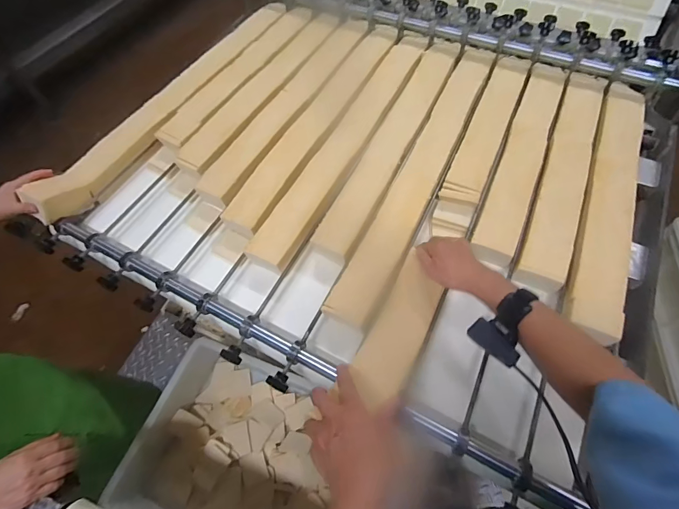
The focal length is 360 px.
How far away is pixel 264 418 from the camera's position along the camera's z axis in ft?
3.181

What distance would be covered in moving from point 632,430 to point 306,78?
3.089 ft

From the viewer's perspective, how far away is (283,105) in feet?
2.951

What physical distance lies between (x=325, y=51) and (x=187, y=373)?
943mm

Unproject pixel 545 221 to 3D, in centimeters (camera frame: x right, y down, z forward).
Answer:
(38.5, -6.1, 63.7)

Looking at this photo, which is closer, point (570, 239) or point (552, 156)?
point (570, 239)

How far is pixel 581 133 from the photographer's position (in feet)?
2.390

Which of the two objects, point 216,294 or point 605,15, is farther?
point 605,15

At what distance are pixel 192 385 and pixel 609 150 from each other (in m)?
1.151

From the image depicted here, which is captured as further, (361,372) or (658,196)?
(658,196)

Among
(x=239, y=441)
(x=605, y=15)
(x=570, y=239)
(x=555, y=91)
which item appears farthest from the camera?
(x=605, y=15)

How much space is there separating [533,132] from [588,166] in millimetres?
132

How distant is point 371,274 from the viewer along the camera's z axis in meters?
0.631

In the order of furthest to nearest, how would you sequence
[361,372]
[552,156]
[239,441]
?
1. [239,441]
2. [552,156]
3. [361,372]

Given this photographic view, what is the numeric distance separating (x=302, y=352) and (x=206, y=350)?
1.767ft

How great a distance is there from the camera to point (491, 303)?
48.9cm

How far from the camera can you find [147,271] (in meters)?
0.736

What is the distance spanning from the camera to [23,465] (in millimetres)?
609

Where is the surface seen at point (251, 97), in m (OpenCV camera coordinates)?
(-0.216, -0.392, 0.903)

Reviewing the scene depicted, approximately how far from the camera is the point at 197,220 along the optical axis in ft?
2.625

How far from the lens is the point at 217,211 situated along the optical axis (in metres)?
0.816

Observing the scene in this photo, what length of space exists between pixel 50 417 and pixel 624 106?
1.378m

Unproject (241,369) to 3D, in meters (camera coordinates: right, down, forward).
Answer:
(-0.272, 0.323, 1.059)
